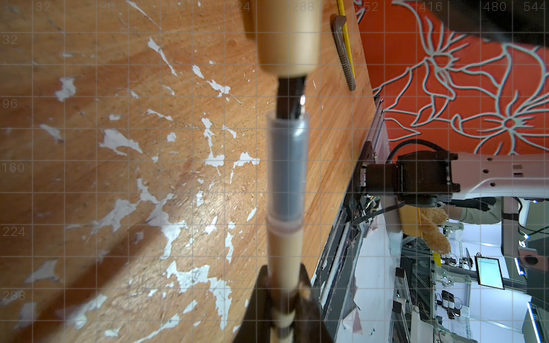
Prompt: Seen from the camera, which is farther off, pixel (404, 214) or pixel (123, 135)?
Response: Pixel (404, 214).

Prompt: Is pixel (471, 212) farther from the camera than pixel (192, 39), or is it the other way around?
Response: Pixel (471, 212).

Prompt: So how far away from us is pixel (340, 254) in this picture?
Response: 330 mm.

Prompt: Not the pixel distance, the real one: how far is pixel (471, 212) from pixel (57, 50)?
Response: 1596 mm.

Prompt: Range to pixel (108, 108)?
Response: 104 mm.

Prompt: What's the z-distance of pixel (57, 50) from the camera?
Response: 91 mm.

